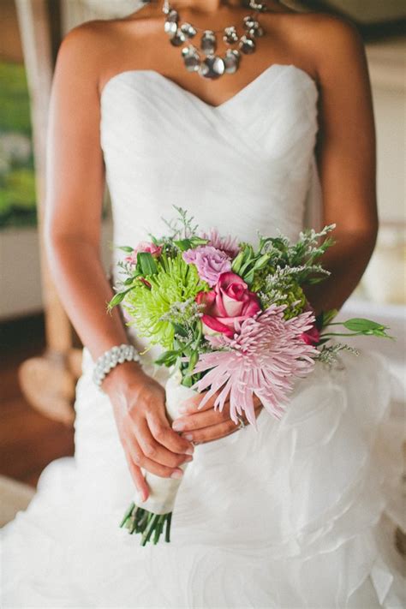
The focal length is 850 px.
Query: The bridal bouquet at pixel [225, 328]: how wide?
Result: 0.233 meters
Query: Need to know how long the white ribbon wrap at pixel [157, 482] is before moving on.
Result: 0.163 meters
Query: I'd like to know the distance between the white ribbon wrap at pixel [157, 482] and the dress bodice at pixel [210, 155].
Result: 0.426 meters
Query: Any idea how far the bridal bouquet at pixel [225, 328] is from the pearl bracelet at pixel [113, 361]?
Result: 0.230 meters
